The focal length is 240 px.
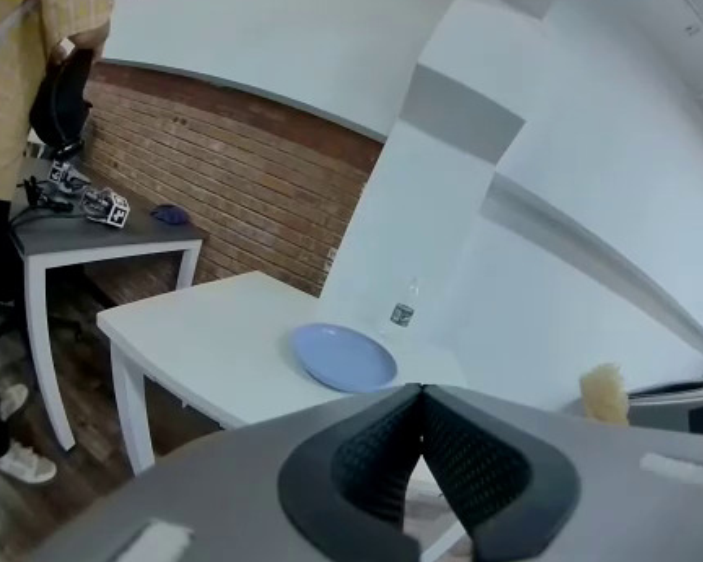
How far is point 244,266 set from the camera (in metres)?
1.146

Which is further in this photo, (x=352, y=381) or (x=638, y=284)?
(x=638, y=284)

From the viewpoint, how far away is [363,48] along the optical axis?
0.789 m

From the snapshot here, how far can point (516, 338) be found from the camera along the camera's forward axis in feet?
3.388

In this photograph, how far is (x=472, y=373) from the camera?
1.096 metres

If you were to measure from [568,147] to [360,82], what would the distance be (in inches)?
36.23

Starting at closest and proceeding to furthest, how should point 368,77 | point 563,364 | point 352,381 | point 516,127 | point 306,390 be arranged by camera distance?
point 306,390, point 352,381, point 516,127, point 368,77, point 563,364

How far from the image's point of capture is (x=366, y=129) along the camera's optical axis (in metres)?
0.875

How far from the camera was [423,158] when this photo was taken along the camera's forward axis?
77.9cm

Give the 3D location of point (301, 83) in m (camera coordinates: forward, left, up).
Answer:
(0.849, 0.243, 0.778)

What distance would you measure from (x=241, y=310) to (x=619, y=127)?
68.10 inches

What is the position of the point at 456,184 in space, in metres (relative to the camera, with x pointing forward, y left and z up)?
(0.777, -0.360, 0.347)

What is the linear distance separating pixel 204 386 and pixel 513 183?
108.6 centimetres

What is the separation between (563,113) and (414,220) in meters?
0.851

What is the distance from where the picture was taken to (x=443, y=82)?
1.981 feet

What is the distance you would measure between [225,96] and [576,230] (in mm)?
1856

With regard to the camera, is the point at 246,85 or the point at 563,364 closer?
the point at 246,85

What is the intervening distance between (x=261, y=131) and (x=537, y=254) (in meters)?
1.434

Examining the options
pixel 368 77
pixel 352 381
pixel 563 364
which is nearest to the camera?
pixel 352 381

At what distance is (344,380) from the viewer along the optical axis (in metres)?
0.493

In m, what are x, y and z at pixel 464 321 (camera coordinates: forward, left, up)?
(1.055, -0.519, -0.198)

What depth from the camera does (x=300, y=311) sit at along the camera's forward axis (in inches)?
29.72

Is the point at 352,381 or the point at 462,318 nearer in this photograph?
the point at 352,381
